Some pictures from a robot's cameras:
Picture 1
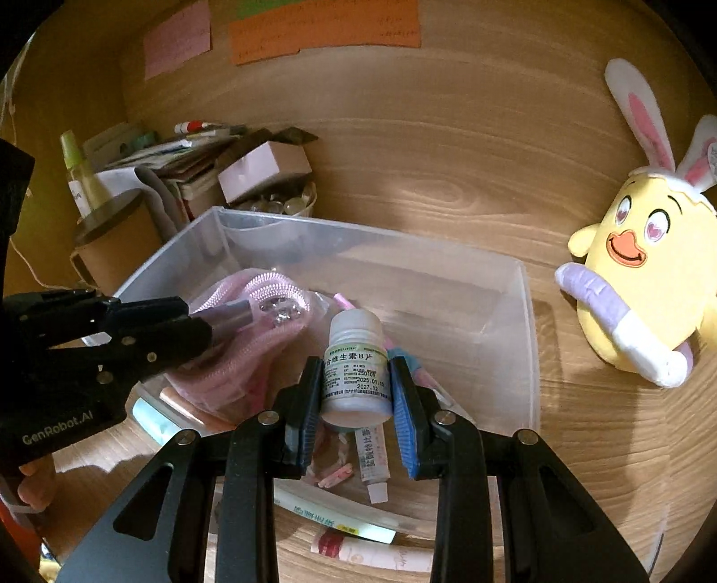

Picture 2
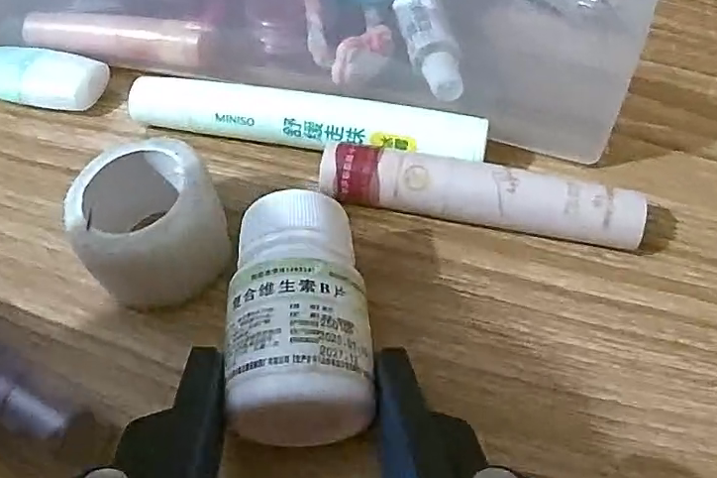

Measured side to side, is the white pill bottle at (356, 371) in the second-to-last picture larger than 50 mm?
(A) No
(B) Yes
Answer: A
